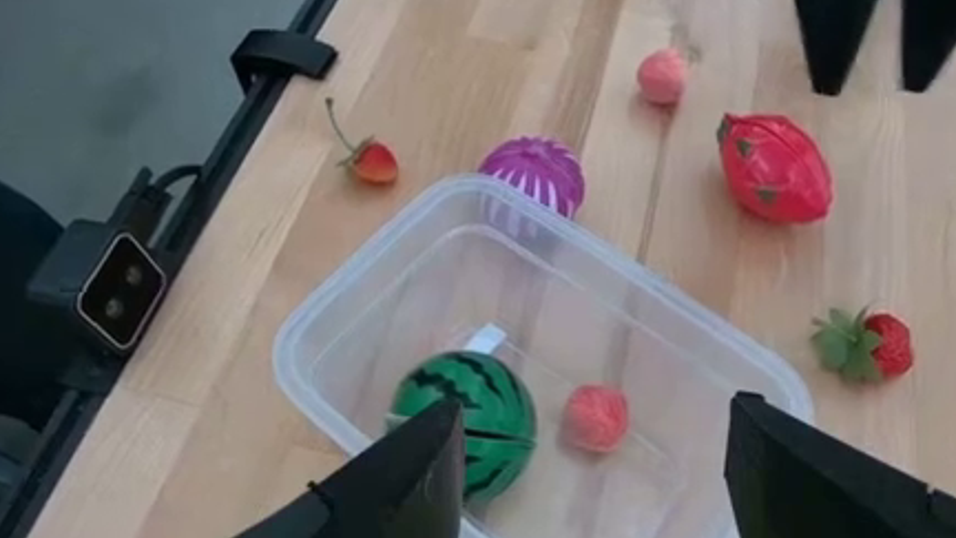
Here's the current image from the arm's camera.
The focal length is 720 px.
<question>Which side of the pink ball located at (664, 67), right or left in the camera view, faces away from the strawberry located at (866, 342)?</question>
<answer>left</answer>
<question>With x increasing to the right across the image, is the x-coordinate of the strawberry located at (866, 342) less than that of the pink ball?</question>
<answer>no</answer>
